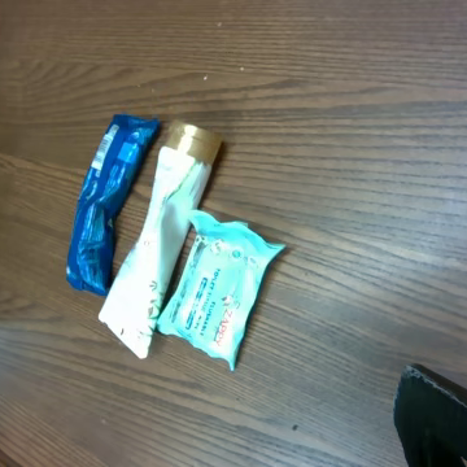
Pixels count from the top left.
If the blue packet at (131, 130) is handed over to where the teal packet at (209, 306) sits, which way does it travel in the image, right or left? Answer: right
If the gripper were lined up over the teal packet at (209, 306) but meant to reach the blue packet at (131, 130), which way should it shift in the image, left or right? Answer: left
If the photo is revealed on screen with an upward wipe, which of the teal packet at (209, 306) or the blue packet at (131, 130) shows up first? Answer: the teal packet
